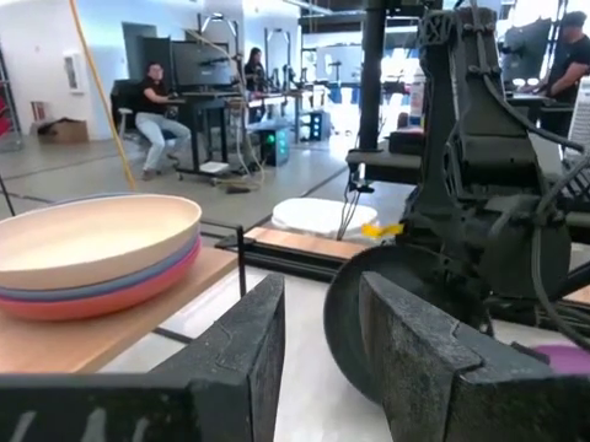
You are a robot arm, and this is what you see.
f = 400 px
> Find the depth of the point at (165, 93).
The camera is 4.60 m from the point at (165, 93).
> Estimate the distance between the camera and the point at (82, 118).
Maybe 5.66 m.
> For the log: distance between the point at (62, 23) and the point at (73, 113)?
Around 1.18 m.
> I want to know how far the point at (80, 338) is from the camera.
0.30 m from the camera.
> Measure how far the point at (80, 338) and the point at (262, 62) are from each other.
It's about 5.32 m.
